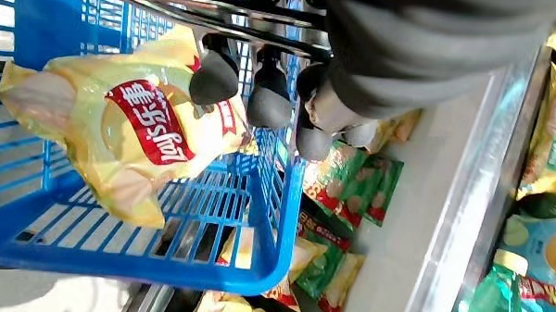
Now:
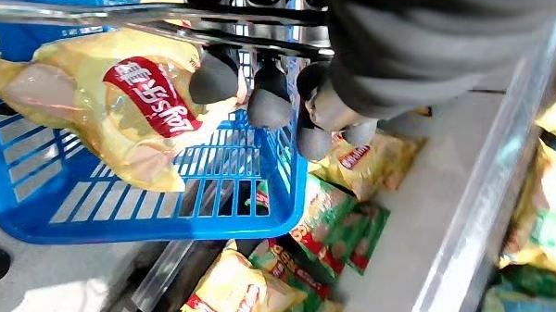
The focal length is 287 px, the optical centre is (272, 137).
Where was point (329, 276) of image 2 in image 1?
[348, 230]
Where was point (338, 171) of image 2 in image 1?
hidden
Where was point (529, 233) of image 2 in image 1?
[546, 161]
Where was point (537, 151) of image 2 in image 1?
[549, 76]
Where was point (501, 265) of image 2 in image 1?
[519, 196]
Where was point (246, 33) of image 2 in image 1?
on the gripper
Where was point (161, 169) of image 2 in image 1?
moved
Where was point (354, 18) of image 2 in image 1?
on the gripper
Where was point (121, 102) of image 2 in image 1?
moved
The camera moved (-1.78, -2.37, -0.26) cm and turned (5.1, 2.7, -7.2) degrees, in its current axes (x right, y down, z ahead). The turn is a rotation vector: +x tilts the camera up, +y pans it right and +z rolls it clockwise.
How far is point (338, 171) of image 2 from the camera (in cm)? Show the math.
Match in image 1: hidden, so can't triangulate
Depth ≈ 67.8 cm
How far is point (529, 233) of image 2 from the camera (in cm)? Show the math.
Match in image 1: (546, 161)
Lens distortion: small
With the camera's turn undone = (546, 161) rotated by (-5.1, -2.7, 7.2) degrees = (519, 218)
Disparity in y = 218 - 233 = -15 px
Pixels from centre = 218 - 137 = 81 px
Depth = (focal length × move down - pixels from centre × move ahead) / disparity = (287 × (-2.37) - 81 × (-0.26)) / (-15) = (-680.19 - (-21.06)) / (-15) = -659.13 / (-15) = 43.9 cm
